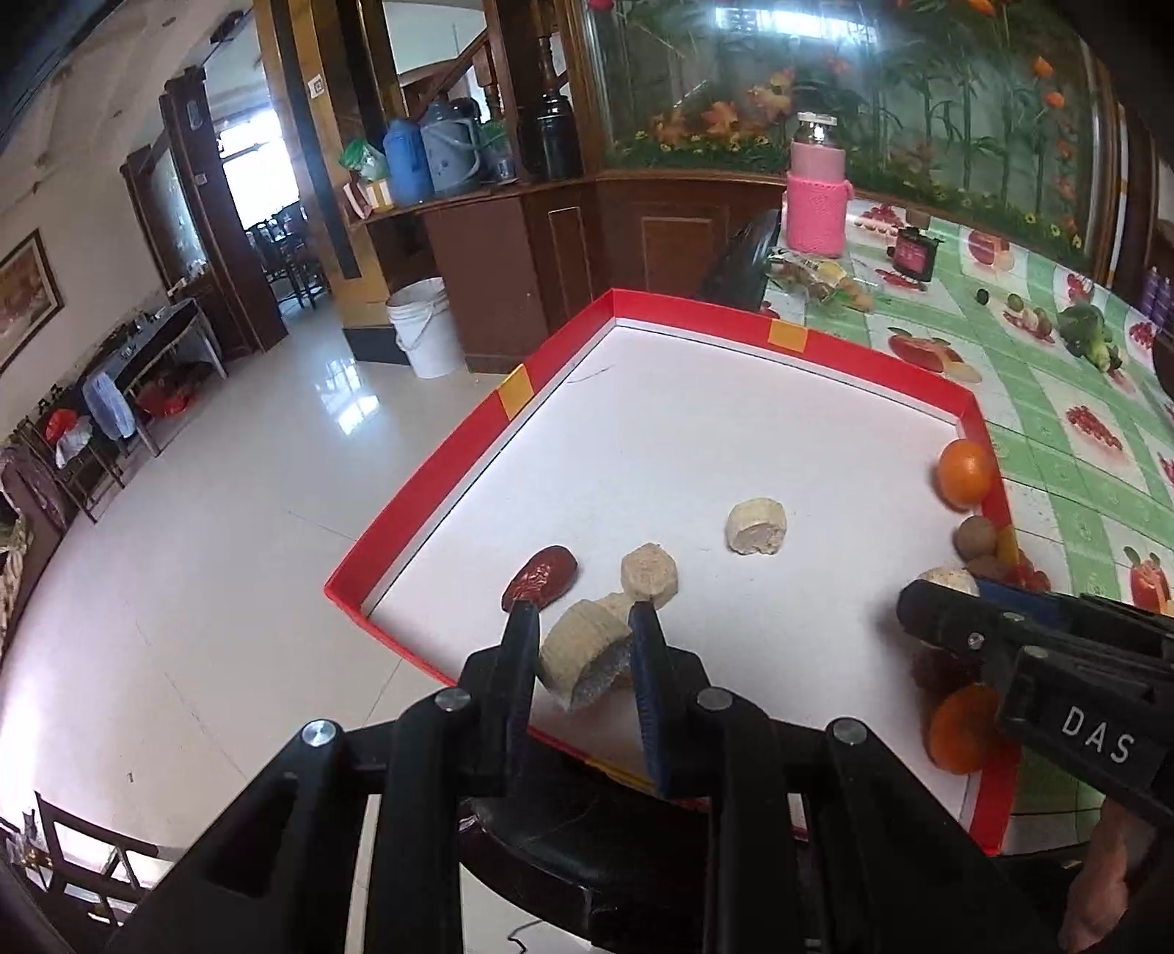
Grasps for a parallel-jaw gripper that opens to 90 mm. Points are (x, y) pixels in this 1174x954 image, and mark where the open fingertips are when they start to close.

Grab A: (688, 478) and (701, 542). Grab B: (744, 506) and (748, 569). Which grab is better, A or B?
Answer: B

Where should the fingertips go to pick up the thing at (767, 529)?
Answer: [[679, 550], [820, 536]]

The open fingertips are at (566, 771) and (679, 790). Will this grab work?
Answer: No

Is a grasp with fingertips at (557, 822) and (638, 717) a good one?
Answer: Yes

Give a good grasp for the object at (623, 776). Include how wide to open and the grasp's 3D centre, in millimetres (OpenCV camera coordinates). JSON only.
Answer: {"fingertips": [[572, 801], [612, 733]], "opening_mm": 25, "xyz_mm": [3, 83, 120]}

